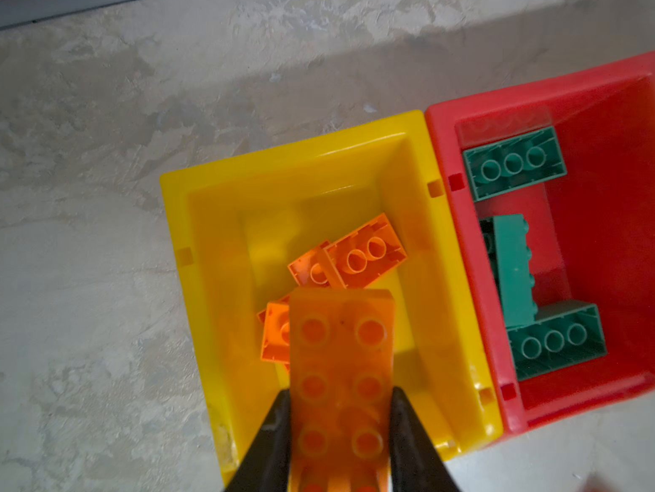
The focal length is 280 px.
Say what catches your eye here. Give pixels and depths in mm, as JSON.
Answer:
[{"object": "orange brick", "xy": [339, 345], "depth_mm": 83}]

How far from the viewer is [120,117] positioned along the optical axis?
0.660 ft

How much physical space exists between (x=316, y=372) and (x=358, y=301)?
2.3 centimetres

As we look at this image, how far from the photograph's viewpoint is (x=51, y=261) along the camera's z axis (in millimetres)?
199

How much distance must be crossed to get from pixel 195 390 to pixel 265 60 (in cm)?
22.1

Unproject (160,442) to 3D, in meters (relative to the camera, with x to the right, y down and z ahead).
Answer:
(-0.112, 0.124, 0.199)

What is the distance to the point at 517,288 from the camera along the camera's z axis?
0.166 metres

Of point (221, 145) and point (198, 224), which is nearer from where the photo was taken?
point (198, 224)

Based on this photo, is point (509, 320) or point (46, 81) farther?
point (46, 81)

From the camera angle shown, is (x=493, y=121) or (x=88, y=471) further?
(x=88, y=471)

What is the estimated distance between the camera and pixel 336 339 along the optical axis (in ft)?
0.271

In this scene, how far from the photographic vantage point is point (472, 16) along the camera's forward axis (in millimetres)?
204

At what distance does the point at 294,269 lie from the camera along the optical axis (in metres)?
0.186

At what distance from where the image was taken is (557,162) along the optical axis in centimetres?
17.6

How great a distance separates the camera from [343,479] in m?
0.083

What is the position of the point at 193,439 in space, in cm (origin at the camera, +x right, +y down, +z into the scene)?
(-9.1, 12.3, 19.9)

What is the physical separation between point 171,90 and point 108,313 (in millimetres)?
151

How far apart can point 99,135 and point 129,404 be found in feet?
0.569
